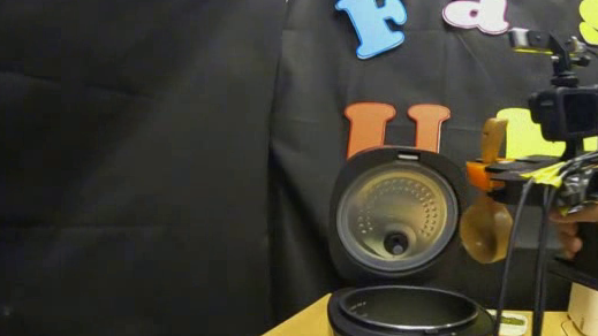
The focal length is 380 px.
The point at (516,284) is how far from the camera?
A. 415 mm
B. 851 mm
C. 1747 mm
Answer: B
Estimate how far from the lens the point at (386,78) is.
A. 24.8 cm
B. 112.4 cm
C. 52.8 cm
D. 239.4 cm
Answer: B
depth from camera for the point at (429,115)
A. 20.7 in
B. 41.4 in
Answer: B
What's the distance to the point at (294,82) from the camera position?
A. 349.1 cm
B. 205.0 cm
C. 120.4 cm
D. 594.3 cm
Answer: C
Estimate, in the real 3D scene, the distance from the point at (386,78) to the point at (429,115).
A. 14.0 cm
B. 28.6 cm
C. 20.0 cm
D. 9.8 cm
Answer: C
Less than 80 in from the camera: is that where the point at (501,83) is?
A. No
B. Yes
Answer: B
